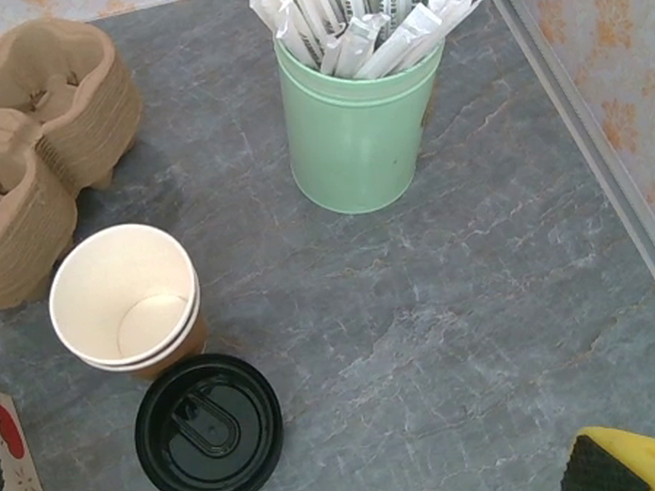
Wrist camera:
(1) How far ahead of your fingertips is the round black plastic lid seen at (209, 429), counting only the way the gripper faces?
Options: 97.7cm | 214.4cm | 20.3cm | 44.5cm
Solution: 20.3cm
(2) Is the round black plastic lid seen at (209, 429) sitting left or right of the fingertips?
Options: left | right
Solution: left
